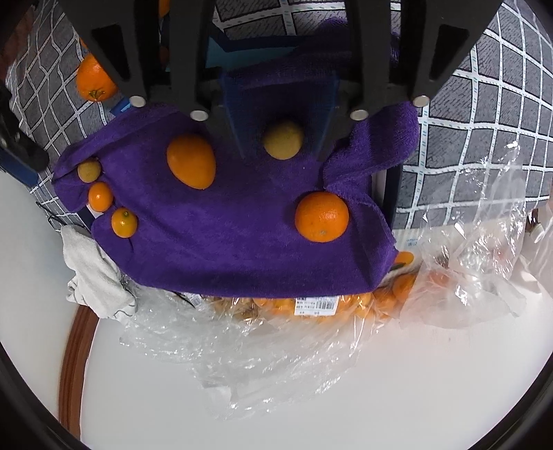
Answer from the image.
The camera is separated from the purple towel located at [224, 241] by 21 cm.
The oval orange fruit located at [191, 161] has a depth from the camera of 12 cm.
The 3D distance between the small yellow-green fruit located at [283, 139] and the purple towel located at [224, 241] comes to 14 cm.
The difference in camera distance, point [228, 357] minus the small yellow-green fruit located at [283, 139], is 17 cm.
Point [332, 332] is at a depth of 26 cm.
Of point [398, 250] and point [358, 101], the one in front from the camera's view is point [358, 101].
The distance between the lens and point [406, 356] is 24 cm.
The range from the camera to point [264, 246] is 21 cm.
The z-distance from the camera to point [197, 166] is 13 cm.
